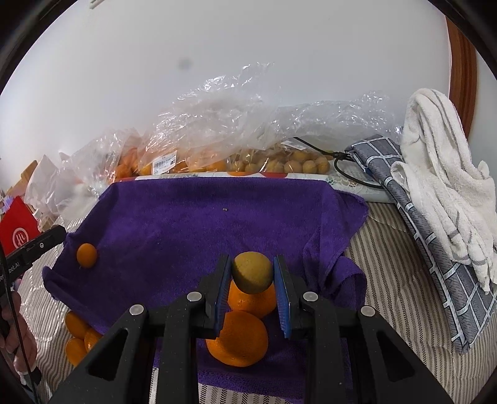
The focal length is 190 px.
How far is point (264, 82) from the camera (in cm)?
23.4
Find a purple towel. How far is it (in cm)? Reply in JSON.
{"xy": [157, 235], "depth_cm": 21.3}
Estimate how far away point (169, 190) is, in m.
0.248
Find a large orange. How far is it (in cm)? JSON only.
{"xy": [240, 345], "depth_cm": 9.3}
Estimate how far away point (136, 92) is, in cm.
29.6
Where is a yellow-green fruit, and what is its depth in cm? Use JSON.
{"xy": [252, 268], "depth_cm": 10.7}
